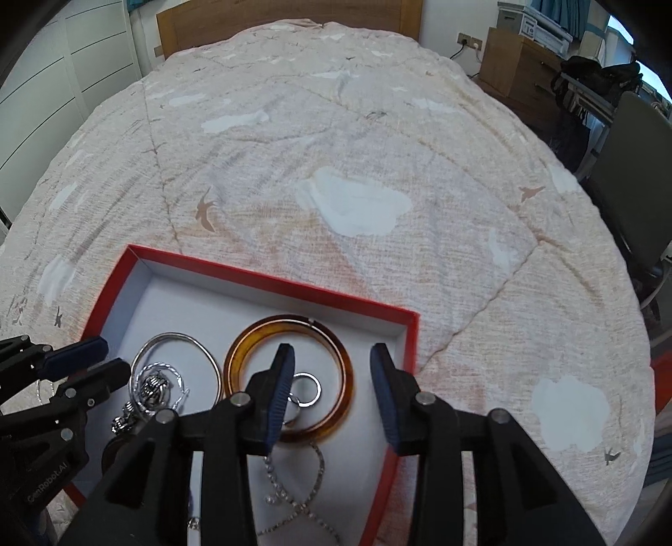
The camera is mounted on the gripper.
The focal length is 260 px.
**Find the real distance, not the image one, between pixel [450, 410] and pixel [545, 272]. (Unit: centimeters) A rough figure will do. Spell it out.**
Twenty centimetres.

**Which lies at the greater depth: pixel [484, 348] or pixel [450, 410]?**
Pixel [484, 348].

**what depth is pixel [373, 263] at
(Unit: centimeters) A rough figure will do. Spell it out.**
Eighteen centimetres.

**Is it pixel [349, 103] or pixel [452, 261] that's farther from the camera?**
Pixel [349, 103].

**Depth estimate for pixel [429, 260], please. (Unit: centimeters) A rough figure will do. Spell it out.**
Eighteen centimetres.

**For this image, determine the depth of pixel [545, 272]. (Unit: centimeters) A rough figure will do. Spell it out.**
Eighteen centimetres.

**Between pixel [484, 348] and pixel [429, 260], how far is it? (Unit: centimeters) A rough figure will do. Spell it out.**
Eight centimetres.

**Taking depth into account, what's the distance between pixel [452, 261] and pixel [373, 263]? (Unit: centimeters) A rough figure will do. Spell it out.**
Six centimetres.

